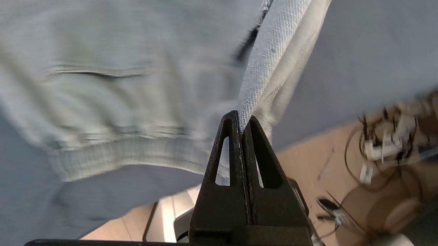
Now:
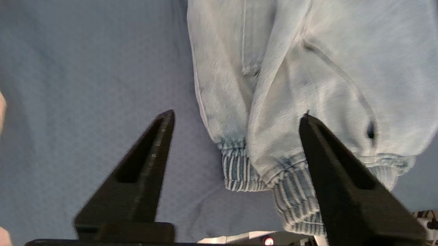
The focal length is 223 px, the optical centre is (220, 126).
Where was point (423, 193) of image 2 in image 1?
[274, 130]
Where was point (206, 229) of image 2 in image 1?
[80, 218]
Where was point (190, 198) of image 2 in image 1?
[47, 199]
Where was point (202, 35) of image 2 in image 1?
out of view
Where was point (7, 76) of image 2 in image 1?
out of view
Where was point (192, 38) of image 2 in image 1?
out of view
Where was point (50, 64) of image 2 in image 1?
out of view
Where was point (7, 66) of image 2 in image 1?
out of view
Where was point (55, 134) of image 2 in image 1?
out of view
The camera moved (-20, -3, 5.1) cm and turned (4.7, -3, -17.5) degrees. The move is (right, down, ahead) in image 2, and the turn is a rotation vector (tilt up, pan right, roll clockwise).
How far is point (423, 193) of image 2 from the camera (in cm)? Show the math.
Same point in image 1: (274, 130)
Lens distortion: small
With the camera's turn undone = (274, 130) rotated by (-4.7, 3, 17.5) degrees = (280, 167)
Parallax in x = 280 - 423 = -143 px
Pixels from centre = 280 - 220 = 60 px
Depth = (focal length * move right - pixels from centre * move ahead) / parallax = (223 * (-20) - 60 * 5.1) / (-143) = (-4460 - 306) / (-143) = -4766 / (-143) = 33.3 cm
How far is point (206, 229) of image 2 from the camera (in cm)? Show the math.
Same point in image 1: (80, 218)
Lens distortion: small
With the camera's turn undone = (80, 218) rotated by (-4.7, 3, 17.5) degrees = (68, 191)
Parallax in x = 68 - 206 = -138 px
Pixels from centre = 68 - 220 = -152 px
Depth = (focal length * move right - pixels from centre * move ahead) / parallax = (223 * (-20) - (-152) * 5.1) / (-138) = (-4460 - (-775.2)) / (-138) = -3684.8 / (-138) = 26.7 cm
